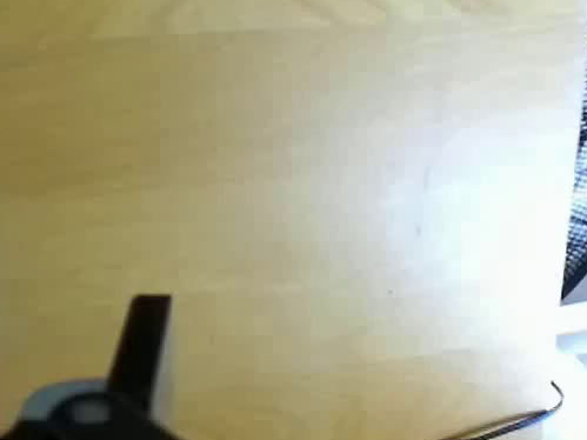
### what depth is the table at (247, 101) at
About 17.5 in

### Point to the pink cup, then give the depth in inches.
I can't answer that: there isn't a pink cup in the photo.

